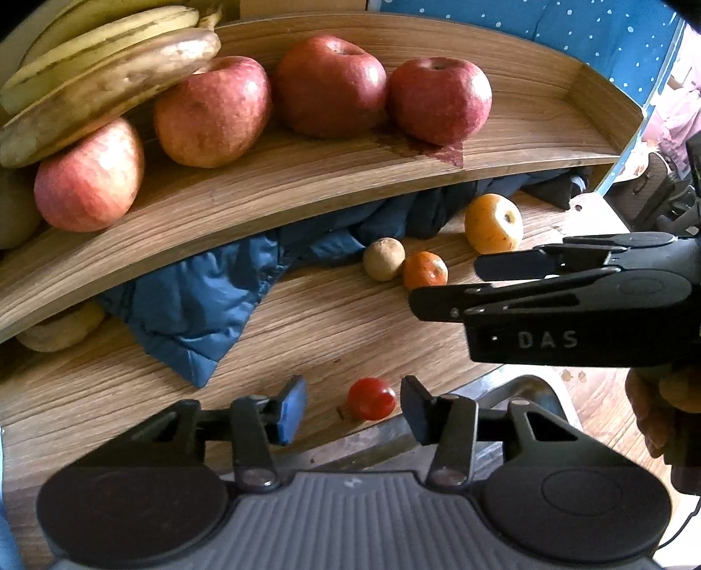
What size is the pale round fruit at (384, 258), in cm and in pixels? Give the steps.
Physical size ≈ 2.8 cm
Edges: (384, 237), (384, 281)
Apparent size = 281 - 237 = 44 px
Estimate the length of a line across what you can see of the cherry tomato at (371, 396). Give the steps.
Physical size ≈ 2.3 cm
Edges: (371, 377), (371, 420)
Apparent size = 420 - 377 = 43 px
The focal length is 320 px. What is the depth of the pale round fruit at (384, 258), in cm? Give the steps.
Distance = focal length · physical size / apparent size = 320 · 2.8 / 44 = 20.4 cm
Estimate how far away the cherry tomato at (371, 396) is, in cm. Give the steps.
Distance = focal length · physical size / apparent size = 320 · 2.3 / 43 = 17.1 cm
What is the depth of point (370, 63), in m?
0.145
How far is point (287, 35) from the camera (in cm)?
14.9
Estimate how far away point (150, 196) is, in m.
0.147
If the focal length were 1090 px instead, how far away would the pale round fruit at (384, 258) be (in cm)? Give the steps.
Distance = focal length · physical size / apparent size = 1090 · 2.8 / 44 = 69.4 cm
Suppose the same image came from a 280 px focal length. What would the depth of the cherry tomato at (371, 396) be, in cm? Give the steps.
Distance = focal length · physical size / apparent size = 280 · 2.3 / 43 = 15.0 cm
